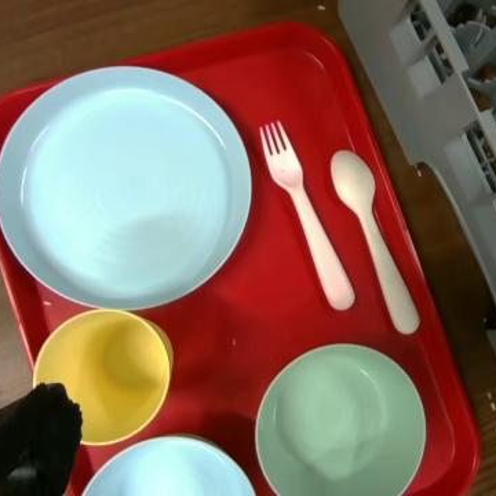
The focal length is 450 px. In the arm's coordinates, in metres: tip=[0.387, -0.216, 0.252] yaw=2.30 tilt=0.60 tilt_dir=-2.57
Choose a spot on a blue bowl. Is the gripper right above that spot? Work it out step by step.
Blue bowl: pixel (168, 469)
Going straight down, the gripper lands at: (255, 335)
Offset right in the picture ≈ -0.063 m
Offset up in the picture ≈ -0.098 m
Picture right, in the arm's axes = (cos(yaw), sin(yaw)) = (cos(2.30), sin(2.30)) = (-0.666, 0.746)
Picture up, in the arm's axes = (-sin(yaw), cos(yaw)) = (-0.746, -0.666)
Move = offset right × picture right + offset up × picture up = -0.063 × (-0.666, 0.746) + (-0.098) × (-0.746, -0.666) = (0.115, 0.018) m
Goal = tip + move = (0.387, -0.216) + (0.115, 0.018) = (0.502, -0.198) m
Length of the move = √(0.115² + 0.018²) = 0.116 m
Lined up (within 0.02 m)? 0.116 ≥ 0.02, so no
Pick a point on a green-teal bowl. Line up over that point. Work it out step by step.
Green-teal bowl: pixel (341, 420)
Going straight down, the gripper lands at: (255, 335)
Offset right in the picture ≈ 0.067 m
Offset up in the picture ≈ -0.066 m
Picture right, in the arm's axes = (cos(yaw), sin(yaw)) = (cos(2.30), sin(2.30)) = (-0.666, 0.746)
Picture up, in the arm's axes = (-sin(yaw), cos(yaw)) = (-0.746, -0.666)
Move = offset right × picture right + offset up × picture up = 0.067 × (-0.666, 0.746) + (-0.066) × (-0.746, -0.666) = (0.005, 0.094) m
Goal = tip + move = (0.387, -0.216) + (0.005, 0.094) = (0.392, -0.122) m
Length of the move = √(0.005² + 0.094²) = 0.094 m
Lined up before the move (within 0.02 m)? 0.094 ≥ 0.02, so no
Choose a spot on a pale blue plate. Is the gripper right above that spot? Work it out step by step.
Pale blue plate: pixel (123, 186)
Going straight down, the gripper lands at: (255, 335)
Offset right in the picture ≈ -0.105 m
Offset up in the picture ≈ 0.114 m
Picture right, in the arm's axes = (cos(yaw), sin(yaw)) = (cos(2.30), sin(2.30)) = (-0.666, 0.746)
Picture up, in the arm's axes = (-sin(yaw), cos(yaw)) = (-0.746, -0.666)
Move = offset right × picture right + offset up × picture up = -0.105 × (-0.666, 0.746) + 0.114 × (-0.746, -0.666) = (-0.015, -0.154) m
Goal = tip + move = (0.387, -0.216) + (-0.015, -0.154) = (0.372, -0.370) m
Length of the move = √((-0.015)² + (-0.154)²) = 0.155 m
Lined up (within 0.02 m)? 0.155 ≥ 0.02, so no
